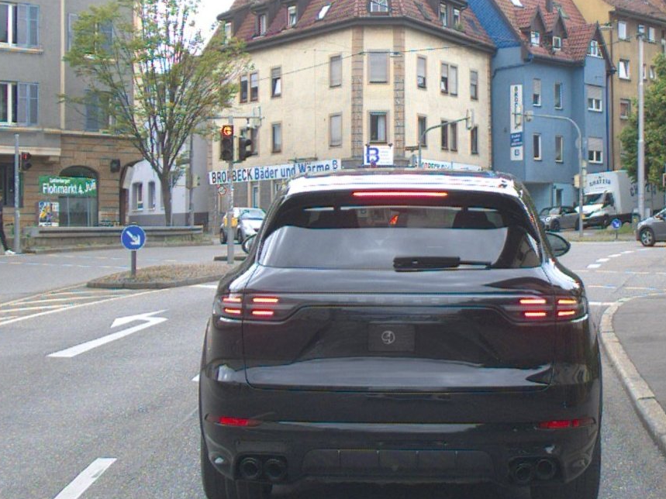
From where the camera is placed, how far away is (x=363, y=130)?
6879cm

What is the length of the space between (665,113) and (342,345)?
6208 centimetres

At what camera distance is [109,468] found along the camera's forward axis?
23.7ft

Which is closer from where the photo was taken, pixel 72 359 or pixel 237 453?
pixel 237 453

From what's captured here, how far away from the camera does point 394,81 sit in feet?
226

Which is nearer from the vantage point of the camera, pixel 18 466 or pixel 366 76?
pixel 18 466

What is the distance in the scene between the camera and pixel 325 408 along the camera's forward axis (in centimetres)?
567

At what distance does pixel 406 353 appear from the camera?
5511 millimetres

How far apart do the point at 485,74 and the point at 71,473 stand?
7252 centimetres

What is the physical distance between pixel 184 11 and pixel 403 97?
21752 mm

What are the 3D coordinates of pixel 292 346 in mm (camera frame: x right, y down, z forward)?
(-181, 414, 5635)

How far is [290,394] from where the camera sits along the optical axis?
5.70m

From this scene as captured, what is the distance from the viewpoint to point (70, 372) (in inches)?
430

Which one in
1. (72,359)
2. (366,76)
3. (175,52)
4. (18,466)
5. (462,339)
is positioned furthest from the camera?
(366,76)

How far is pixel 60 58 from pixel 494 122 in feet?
105

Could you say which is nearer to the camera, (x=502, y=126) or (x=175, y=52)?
(x=175, y=52)

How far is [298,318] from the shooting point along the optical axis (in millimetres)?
5639

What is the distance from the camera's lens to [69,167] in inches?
2211

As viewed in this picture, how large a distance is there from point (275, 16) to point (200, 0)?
2563cm

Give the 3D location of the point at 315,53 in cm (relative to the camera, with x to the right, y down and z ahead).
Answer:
(-98, -1076, 7182)

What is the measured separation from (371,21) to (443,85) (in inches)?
292

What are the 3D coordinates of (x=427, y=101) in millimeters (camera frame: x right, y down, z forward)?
(5445, -8108, 71449)

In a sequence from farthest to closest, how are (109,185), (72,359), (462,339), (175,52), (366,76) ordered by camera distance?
(366,76) → (109,185) → (175,52) → (72,359) → (462,339)
